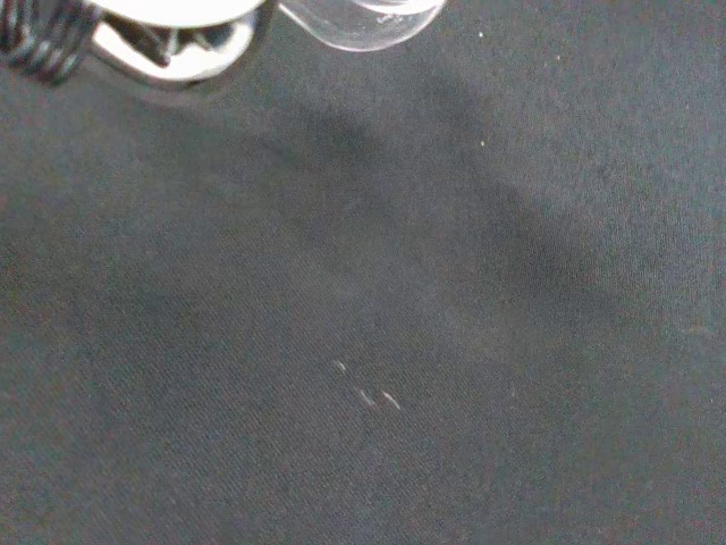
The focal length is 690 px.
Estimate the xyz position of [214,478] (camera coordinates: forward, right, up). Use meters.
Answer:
(0.142, -0.031, -0.042)

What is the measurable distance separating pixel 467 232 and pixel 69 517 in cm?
11.4

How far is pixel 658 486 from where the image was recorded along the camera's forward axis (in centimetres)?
18.4

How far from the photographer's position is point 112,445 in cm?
13.7

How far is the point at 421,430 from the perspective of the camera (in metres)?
0.16

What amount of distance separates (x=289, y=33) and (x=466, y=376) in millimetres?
100

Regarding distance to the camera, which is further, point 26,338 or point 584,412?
point 584,412

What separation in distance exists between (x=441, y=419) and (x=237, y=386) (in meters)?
0.05

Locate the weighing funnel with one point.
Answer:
(361, 17)

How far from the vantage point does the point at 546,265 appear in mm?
192

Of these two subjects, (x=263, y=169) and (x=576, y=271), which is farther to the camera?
(x=576, y=271)

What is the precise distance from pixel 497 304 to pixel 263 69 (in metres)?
0.09

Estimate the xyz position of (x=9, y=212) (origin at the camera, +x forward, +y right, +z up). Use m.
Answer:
(0.143, -0.073, 0.012)

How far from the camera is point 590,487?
0.17 m

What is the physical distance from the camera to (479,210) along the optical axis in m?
0.19

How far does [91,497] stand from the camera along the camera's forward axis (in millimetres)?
133

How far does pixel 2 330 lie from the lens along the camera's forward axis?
0.14 metres

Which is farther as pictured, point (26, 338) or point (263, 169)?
point (263, 169)
